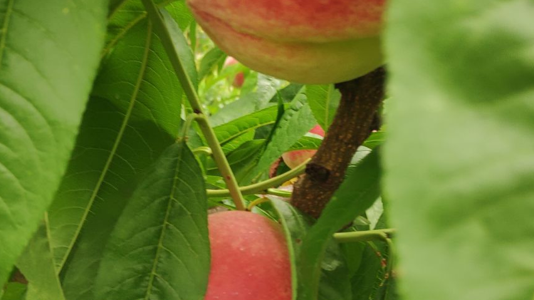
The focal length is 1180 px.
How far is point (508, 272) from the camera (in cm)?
20.8
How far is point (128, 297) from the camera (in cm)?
41.7
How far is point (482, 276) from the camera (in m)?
0.207
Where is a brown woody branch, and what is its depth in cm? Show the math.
Pixel: (341, 141)
Edges: (304, 213), (379, 69)
Apparent size = sqrt((379 - 304)^2 + (213 - 69)^2) = 162 px
True size ≈ 5.9 cm
Depth = focal length * true size / apparent size = 1180 * 5.9 / 162 = 43.0 cm
